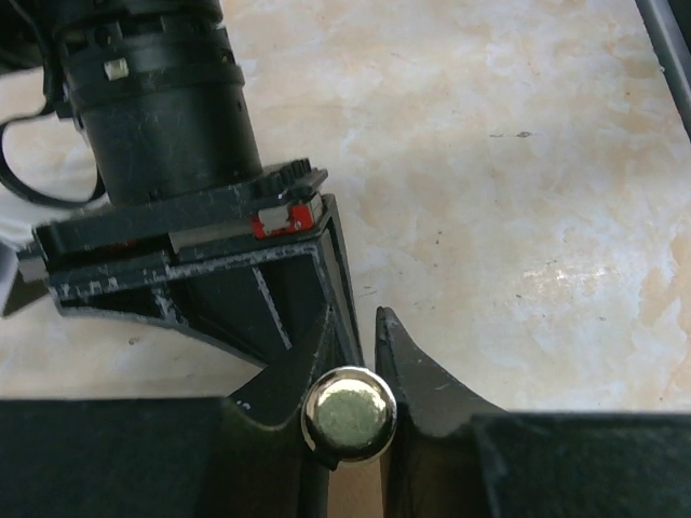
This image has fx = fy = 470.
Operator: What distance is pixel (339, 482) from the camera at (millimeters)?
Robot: 192 mm
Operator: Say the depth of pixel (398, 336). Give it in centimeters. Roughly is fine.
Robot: 12 cm
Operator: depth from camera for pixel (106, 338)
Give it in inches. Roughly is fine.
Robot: 10 in
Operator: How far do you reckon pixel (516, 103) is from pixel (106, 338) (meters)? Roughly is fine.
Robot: 0.26 m
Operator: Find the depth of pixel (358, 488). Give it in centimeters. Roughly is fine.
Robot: 19 cm
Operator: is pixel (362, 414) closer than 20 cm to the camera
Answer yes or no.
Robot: Yes
